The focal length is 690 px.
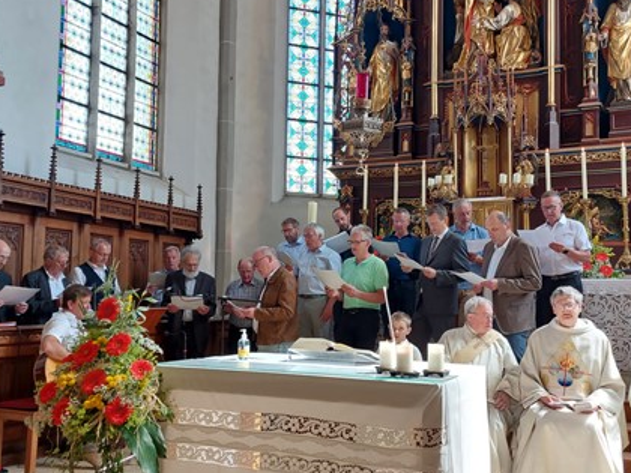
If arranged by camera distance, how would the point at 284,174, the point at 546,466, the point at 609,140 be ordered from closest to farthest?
the point at 546,466
the point at 609,140
the point at 284,174

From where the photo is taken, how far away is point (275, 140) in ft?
41.8

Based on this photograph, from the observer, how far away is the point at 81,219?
820cm

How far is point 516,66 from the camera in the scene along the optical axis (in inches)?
363

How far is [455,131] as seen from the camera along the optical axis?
28.6 feet

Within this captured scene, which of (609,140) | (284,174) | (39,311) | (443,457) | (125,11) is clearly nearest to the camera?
(443,457)

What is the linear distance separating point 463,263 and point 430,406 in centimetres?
293

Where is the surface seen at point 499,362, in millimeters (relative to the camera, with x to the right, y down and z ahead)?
(1268, 870, 4740)

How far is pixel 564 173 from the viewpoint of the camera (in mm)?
8459

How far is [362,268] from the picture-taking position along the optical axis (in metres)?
5.73

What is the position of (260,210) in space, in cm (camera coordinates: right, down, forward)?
(-98, -46, 1242)

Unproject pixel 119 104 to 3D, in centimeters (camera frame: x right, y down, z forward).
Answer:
(-288, -194, 1021)

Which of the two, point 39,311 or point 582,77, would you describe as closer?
point 39,311

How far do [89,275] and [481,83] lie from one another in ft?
17.0

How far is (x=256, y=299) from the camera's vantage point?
6.39 meters

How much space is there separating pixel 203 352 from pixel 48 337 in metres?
2.74

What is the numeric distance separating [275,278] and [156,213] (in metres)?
4.51

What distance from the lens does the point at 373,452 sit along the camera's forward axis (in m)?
2.87

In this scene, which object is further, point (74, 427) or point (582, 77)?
point (582, 77)

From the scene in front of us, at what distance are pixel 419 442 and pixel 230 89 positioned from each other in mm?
10085

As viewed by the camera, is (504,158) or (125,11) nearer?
(504,158)

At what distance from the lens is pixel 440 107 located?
958cm

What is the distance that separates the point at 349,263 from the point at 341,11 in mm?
8412
